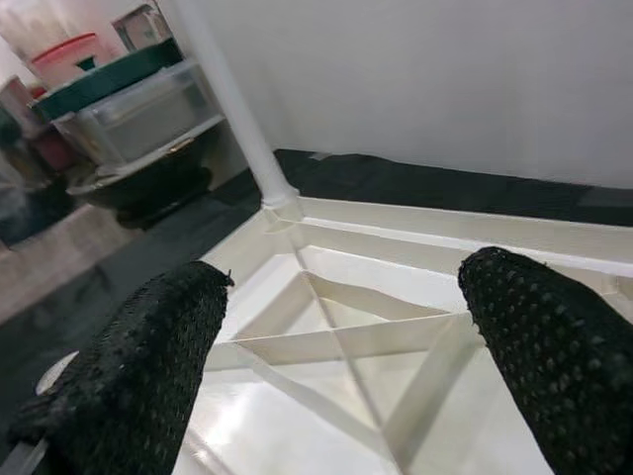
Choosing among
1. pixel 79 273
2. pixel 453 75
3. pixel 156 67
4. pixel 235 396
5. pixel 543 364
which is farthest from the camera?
pixel 156 67

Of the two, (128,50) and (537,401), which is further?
(128,50)

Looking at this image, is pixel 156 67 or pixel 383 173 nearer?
pixel 383 173

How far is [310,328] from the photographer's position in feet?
1.169

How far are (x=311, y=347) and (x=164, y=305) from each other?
26.5 cm

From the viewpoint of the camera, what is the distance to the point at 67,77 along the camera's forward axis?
2.906 feet

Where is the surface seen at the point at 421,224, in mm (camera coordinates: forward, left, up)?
(408, -104, 13)

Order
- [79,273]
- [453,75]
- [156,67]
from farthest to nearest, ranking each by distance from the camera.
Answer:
[156,67] > [79,273] > [453,75]

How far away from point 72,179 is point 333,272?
787mm

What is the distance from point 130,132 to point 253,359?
0.703m

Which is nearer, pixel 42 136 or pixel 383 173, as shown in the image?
pixel 383 173

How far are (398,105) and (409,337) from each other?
15.00 inches

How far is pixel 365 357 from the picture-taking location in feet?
1.024

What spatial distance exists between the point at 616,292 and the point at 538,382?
25.4 centimetres

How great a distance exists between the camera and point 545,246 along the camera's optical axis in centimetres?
33.1

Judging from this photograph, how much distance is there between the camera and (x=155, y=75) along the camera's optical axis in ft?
2.859

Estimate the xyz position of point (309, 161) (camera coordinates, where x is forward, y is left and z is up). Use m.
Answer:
(0.718, 0.019, 0.134)

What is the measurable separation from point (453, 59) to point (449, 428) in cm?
41.5

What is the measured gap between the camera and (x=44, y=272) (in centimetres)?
104.4

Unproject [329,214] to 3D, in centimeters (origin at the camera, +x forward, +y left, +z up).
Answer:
(49.6, -1.3, 2.8)

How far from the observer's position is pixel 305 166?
708 mm

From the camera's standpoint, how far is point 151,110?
2.883ft

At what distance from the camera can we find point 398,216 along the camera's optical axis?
427 mm
